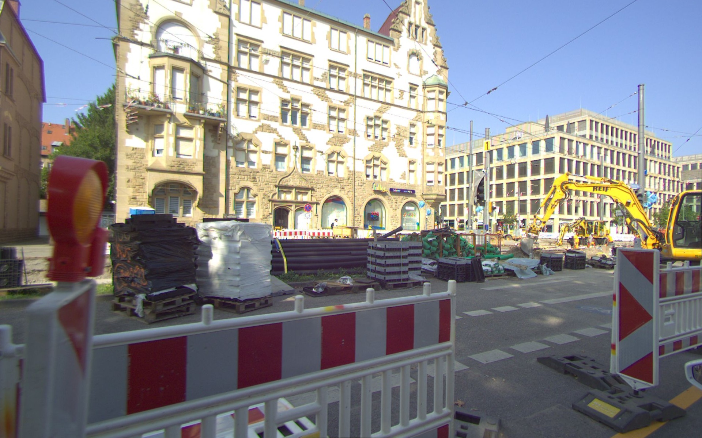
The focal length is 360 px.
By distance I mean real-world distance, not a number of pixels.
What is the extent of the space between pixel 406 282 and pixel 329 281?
181 centimetres

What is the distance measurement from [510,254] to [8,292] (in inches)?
460

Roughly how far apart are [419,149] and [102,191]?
3477cm

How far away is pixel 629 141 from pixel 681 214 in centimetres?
1055

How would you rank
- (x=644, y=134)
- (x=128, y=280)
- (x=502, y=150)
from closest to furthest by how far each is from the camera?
(x=128, y=280)
(x=644, y=134)
(x=502, y=150)

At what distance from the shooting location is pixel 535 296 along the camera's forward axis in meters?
7.07

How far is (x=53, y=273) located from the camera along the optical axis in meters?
12.2

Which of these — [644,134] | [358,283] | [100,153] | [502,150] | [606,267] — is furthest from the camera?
[502,150]

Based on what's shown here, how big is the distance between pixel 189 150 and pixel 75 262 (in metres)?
13.2

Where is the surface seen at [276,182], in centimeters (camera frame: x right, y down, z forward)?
(-611, -295, 2844)

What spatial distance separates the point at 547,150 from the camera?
2704 inches

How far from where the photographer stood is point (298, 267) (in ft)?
26.8

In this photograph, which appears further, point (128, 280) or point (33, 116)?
point (33, 116)

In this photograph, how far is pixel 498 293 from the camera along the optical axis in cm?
737

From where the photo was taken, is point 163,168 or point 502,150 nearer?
point 163,168

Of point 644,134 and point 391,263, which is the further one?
point 644,134

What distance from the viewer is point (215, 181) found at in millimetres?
25884

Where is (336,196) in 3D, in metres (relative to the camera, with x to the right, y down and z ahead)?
(-1.57, -2.17, 32.05)

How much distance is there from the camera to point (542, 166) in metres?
70.2

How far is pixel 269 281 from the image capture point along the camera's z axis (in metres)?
7.08

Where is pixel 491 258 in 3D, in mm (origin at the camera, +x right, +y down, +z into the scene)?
(4547, 1169, 11827)

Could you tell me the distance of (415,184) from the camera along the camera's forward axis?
118ft

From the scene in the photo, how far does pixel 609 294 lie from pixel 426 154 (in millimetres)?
34041
